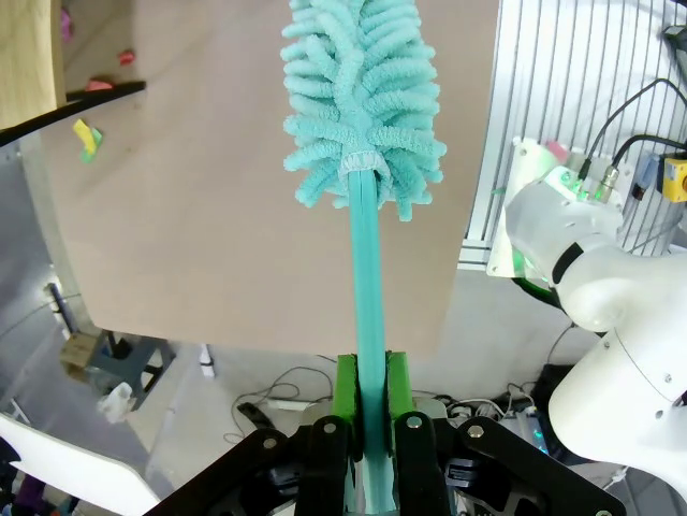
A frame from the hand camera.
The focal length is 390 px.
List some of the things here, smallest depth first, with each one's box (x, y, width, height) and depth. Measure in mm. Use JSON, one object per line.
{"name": "yellow block", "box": [73, 119, 24, 36], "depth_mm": 409}
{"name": "light wooden board", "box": [42, 0, 456, 354], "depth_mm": 481}
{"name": "yellow block", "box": [662, 158, 25, 45], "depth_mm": 495}
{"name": "pink block", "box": [546, 141, 23, 22], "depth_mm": 532}
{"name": "light wooden board", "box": [0, 415, 159, 101], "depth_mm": 1060}
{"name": "brown cardboard box", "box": [59, 333, 38, 50], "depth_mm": 1795}

